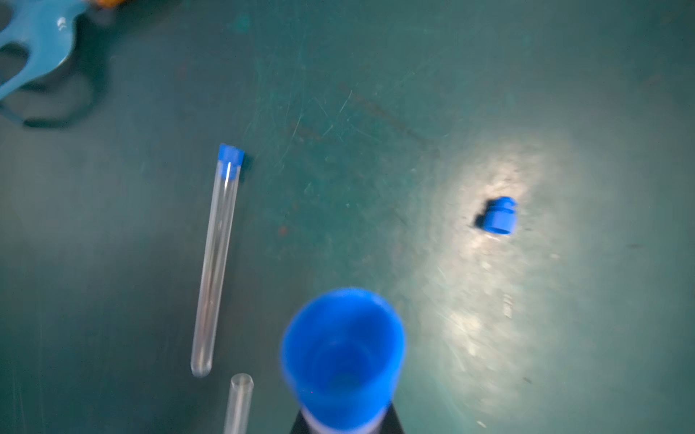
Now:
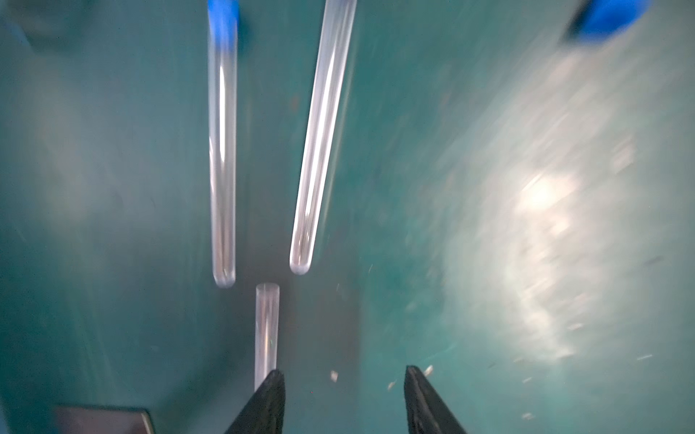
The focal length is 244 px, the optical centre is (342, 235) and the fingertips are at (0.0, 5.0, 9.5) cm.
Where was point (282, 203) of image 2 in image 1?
[262, 311]
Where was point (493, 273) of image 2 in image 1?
[427, 379]
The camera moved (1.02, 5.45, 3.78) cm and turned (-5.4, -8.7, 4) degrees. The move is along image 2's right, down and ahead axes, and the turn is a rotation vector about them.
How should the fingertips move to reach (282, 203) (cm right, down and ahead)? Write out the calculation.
In image 1: (262, 311)
Lens distortion: small, but non-square pixels can throw off triangulation
Depth ≈ 15.2 cm
Right of the camera = (x − centre x) × depth ÷ focal length = (282 − 342) × 15.2 ÷ 244 = -3.7 cm
Down from the camera = (y − centre y) × depth ÷ focal length = (203 − 235) × 15.2 ÷ 244 = -2.0 cm
Offset = (right, down, depth) − fingertips = (-3.7, -2.0, 15.2) − (0.0, 5.0, 9.5) = (-3.7, -7.0, 5.7) cm
Between the fingers? no
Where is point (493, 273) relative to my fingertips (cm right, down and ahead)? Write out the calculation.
In image 1: (427, 379)
Lens distortion: small, but non-square pixels can throw off triangulation
Depth ≈ 12.8 cm
Right of the camera ≈ 7.9 cm
Down from the camera ≈ 1.8 cm
Offset = (right, down, depth) − fingertips = (7.9, 1.8, 12.8) − (0.0, 5.0, 9.5) = (7.9, -3.2, 3.3) cm
Between the fingers? no
